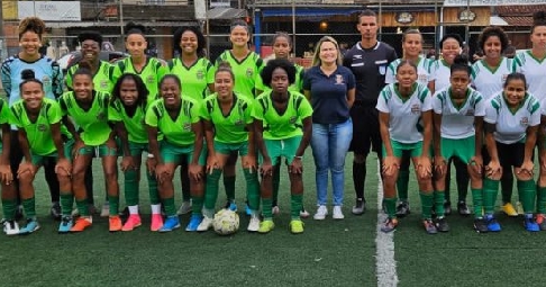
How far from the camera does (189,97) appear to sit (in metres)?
5.60

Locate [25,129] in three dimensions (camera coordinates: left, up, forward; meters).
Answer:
(2.07, 0.12, 5.35)

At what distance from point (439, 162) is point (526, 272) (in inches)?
53.1

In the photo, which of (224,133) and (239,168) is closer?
(224,133)

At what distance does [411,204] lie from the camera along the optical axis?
576cm

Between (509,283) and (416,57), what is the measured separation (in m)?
2.29

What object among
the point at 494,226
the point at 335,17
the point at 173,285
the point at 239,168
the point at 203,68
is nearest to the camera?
the point at 173,285

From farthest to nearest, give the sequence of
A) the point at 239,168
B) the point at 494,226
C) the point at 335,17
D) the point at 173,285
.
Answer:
the point at 335,17 → the point at 239,168 → the point at 494,226 → the point at 173,285

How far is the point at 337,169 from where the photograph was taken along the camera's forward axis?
215 inches

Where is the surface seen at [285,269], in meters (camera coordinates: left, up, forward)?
(-0.10, -0.88, 4.18)

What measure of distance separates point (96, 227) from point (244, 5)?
22.9 m

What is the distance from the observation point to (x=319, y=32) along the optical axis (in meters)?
25.5

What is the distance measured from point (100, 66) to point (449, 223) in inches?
141

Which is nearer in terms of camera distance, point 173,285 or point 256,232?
point 173,285

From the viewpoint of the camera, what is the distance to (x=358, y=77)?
5587mm

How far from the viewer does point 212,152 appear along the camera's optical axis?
527cm

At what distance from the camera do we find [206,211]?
17.7 feet

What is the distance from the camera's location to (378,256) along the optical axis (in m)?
4.36

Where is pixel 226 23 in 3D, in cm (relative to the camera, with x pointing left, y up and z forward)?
(208, 551, 2734)

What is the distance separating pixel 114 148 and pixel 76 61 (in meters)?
1.42

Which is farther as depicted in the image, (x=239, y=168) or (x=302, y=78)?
(x=239, y=168)

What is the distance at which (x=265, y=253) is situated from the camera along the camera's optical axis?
4.54 meters

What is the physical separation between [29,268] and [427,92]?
3317 millimetres
